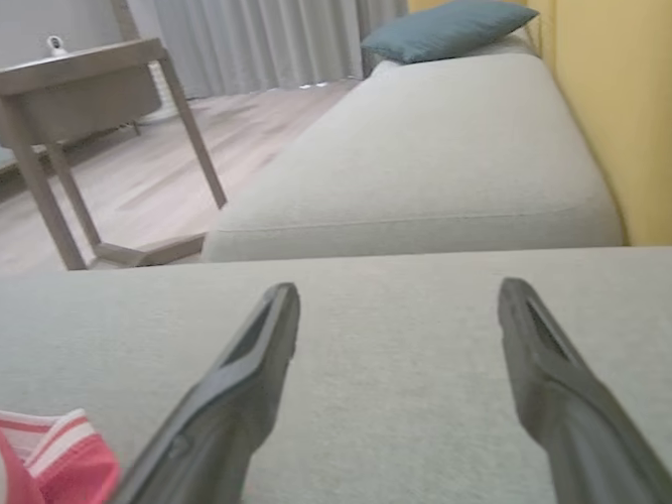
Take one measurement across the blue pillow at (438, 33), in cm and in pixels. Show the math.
Actual size ≈ 51.2 cm
Endpoints: (376, 53), (524, 6)
Apparent size = √((524 - 376)² + (53 - 6)²) = 155 px
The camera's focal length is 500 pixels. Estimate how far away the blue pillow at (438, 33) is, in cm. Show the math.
Depth = focal length × actual size / apparent size = 500 × 51.2 / 155 = 165.2 cm
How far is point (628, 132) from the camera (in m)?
0.58
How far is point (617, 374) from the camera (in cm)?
27.0
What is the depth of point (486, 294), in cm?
36.4
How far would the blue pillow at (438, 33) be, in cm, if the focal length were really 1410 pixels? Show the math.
Depth = focal length × actual size / apparent size = 1410 × 51.2 / 155 = 465.8 cm
